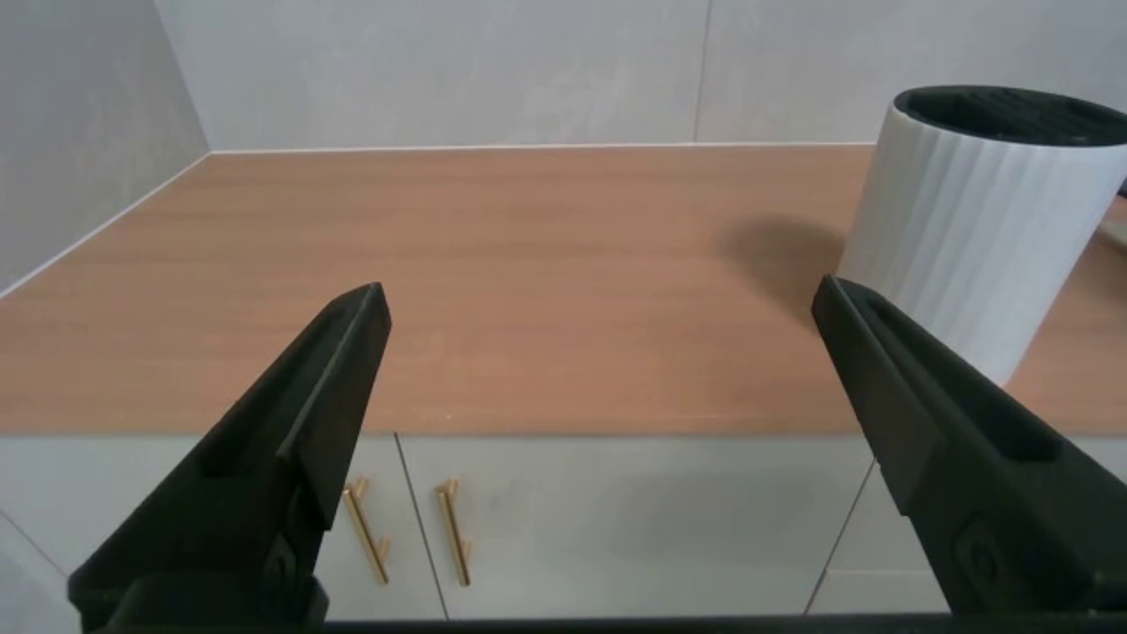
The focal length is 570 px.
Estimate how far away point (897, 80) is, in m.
0.79
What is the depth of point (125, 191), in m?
0.67
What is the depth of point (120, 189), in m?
0.67
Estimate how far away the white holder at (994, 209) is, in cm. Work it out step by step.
Physical size ≈ 13.7 cm
Endpoints: (878, 143), (1078, 258)
Apparent size = √((1078 − 878)² + (258 − 143)²) = 231 px
Depth = focal length × physical size / apparent size = 570 × 13.7 / 231 = 33.8 cm
